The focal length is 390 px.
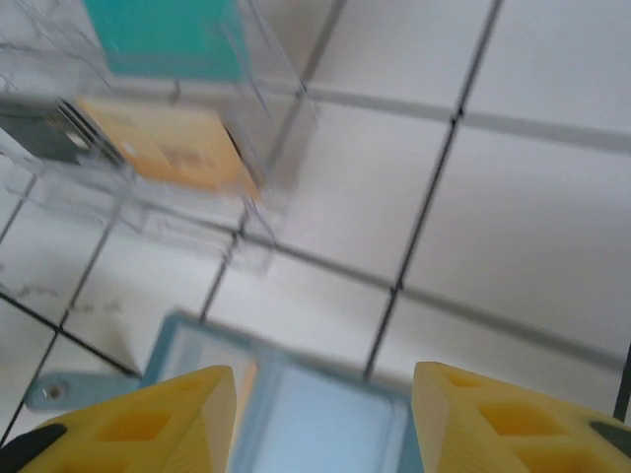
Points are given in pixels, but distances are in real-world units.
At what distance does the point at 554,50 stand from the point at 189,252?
0.234 metres

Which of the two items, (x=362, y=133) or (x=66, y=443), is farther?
(x=362, y=133)

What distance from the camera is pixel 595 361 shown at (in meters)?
0.161

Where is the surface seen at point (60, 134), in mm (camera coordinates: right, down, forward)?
(-145, -61, 220)

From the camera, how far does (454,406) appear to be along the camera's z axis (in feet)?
0.223

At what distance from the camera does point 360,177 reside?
0.719 ft

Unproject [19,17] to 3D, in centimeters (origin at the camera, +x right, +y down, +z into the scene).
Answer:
(-29.4, -22.2, 38.4)

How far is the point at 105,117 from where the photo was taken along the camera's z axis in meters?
0.195

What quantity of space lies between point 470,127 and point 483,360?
0.119 metres

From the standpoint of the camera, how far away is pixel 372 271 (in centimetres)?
20.2

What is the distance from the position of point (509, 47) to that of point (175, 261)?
0.754ft

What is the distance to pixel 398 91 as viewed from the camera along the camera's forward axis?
0.746 feet

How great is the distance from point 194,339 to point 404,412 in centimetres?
11.7

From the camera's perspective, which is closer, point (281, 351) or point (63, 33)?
point (281, 351)

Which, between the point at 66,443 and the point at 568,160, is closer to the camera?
the point at 66,443

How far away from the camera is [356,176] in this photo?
0.220m

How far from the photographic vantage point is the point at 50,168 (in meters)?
0.306

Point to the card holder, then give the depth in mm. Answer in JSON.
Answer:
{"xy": [175, 148], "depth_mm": 193}
